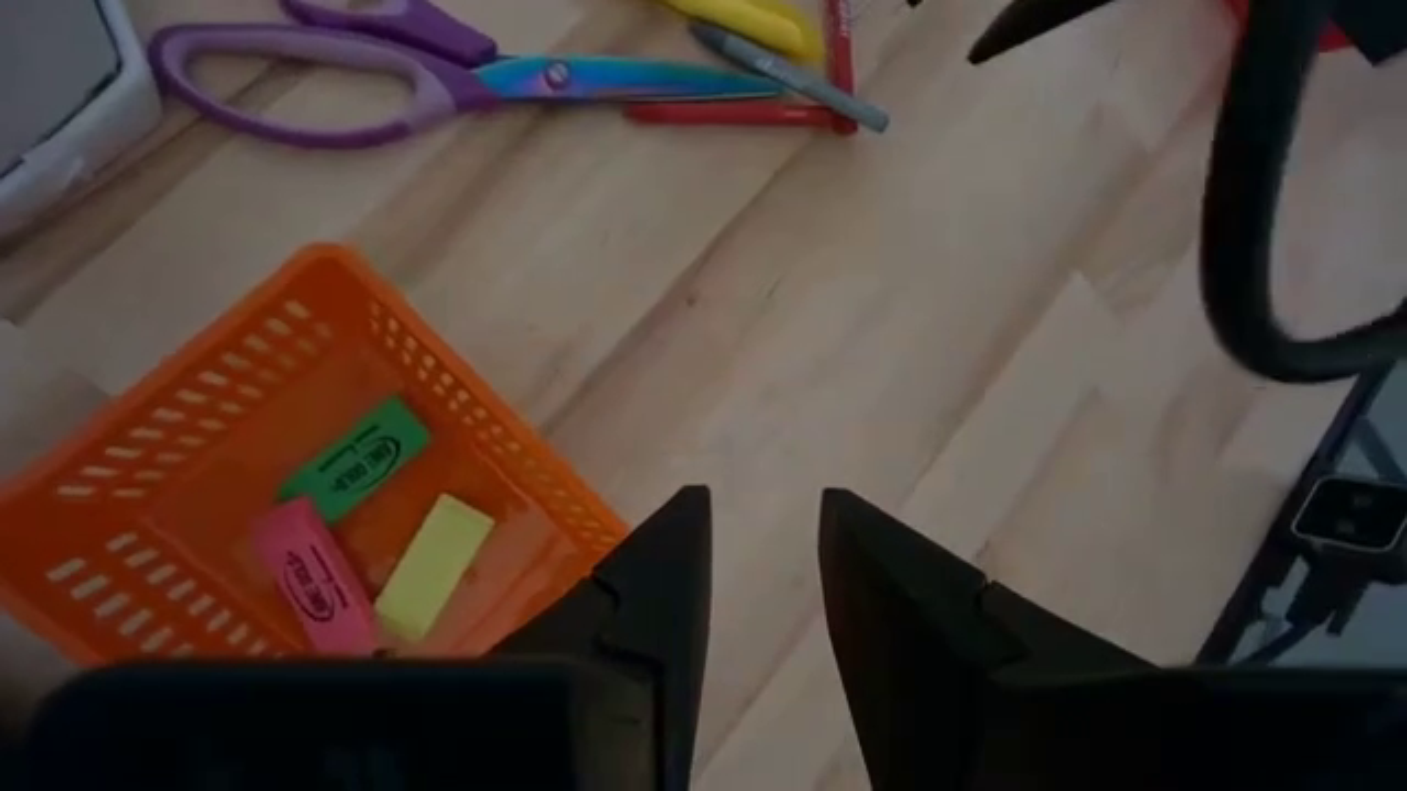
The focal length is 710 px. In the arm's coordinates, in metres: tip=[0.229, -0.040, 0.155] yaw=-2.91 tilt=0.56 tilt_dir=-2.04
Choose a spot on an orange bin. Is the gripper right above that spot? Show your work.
Orange bin: pixel (209, 475)
Going straight down, the gripper lands at: (603, 491)
Gap right in the picture ~ -0.113 m
Gap up in the picture ~ 0.004 m
Picture right, in the arm's axes = (cos(yaw), sin(yaw)) = (cos(-2.91), sin(-2.91)) = (-0.973, -0.230)
Picture up, in the arm's axes = (-sin(yaw), cos(yaw)) = (0.230, -0.973)
Move = gap right * picture right + gap up * picture up = -0.113 * (-0.973, -0.230) + 0.004 * (0.230, -0.973) = (0.111, 0.022) m
Goal = tip + move = (0.229, -0.040) + (0.111, 0.022) = (0.340, -0.018) m
Distance to move = sqrt(0.111**2 + 0.022**2) = 0.113 m
Lined up (within 0.02 m)? 0.113 >= 0.02, so no
